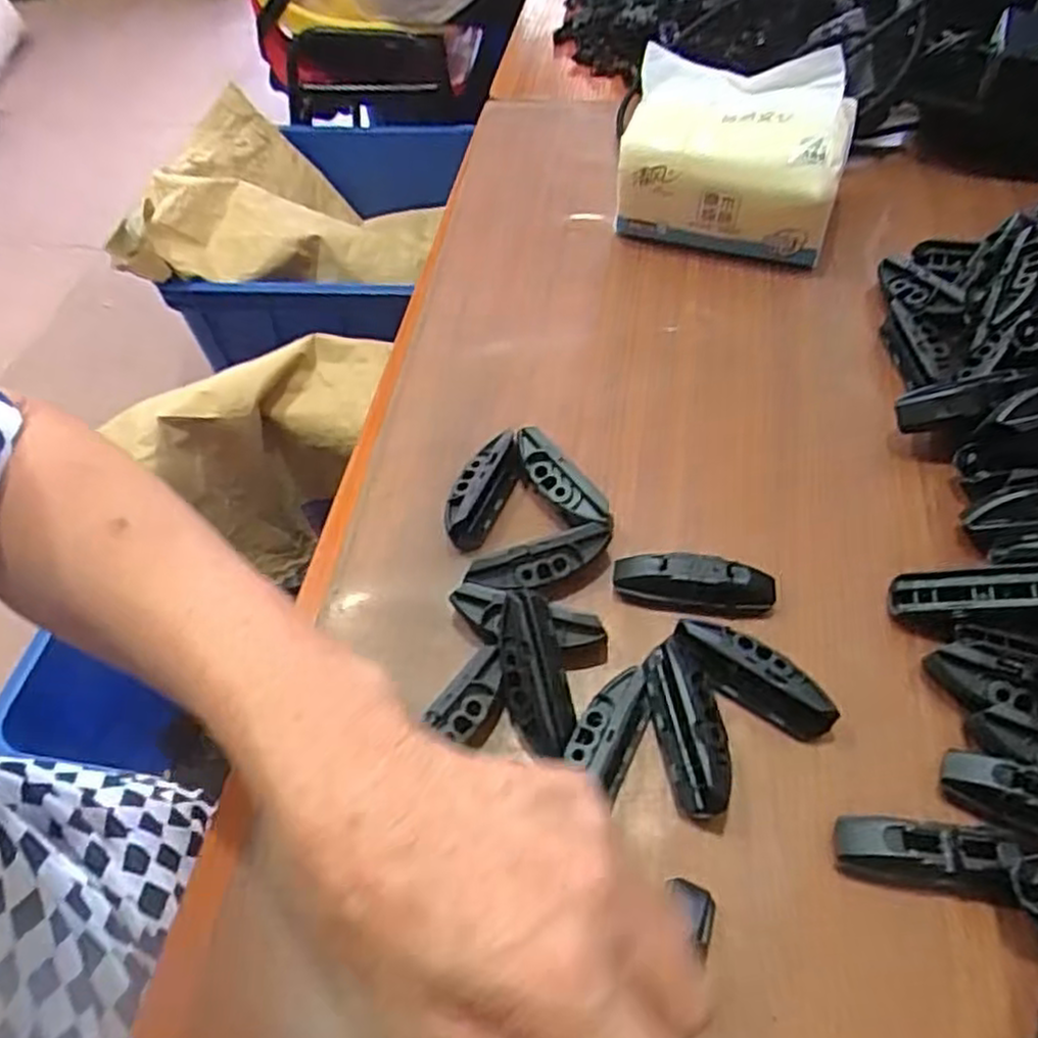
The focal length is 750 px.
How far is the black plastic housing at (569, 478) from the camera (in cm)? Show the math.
Edge pixels: (518, 430), (609, 524)
Actual span ~ 6.7 cm
Span in the image = sqrt((609 - 518)**2 + (524 - 430)**2) = 131 px
Distance = focal length * actual span / span in the image = 750 * 6.7 / 131 = 38.4 cm
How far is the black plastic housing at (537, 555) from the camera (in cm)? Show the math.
Edge pixels: (463, 582), (612, 534)
Actual span ~ 7.4 cm
Span in the image = sqrt((612 - 463)**2 + (582 - 534)**2) = 157 px
Distance = focal length * actual span / span in the image = 750 * 7.4 / 157 = 35.4 cm
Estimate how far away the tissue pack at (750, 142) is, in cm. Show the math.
Edge pixels: (618, 154), (848, 154)
Actual span ~ 15.0 cm
Span in the image = 848 - 618 = 230 px
Distance = focal length * actual span / span in the image = 750 * 15.0 / 230 = 48.9 cm
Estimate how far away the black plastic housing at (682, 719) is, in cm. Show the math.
Edge pixels: (668, 638), (718, 819)
Actual span ~ 7.7 cm
Span in the image = sqrt((718 - 668)**2 + (819 - 638)**2) = 188 px
Distance = focal length * actual span / span in the image = 750 * 7.7 / 188 = 30.7 cm
